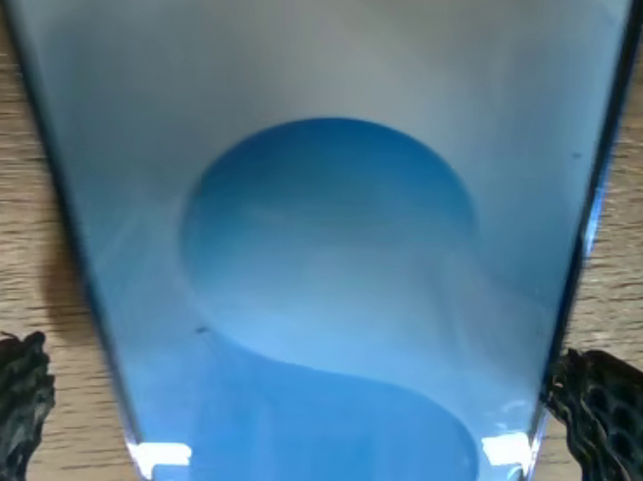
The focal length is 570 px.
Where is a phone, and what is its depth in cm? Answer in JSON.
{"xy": [325, 47], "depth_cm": 6.7}
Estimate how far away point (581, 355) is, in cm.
9.9
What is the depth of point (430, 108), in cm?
7.1
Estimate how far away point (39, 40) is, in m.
0.07
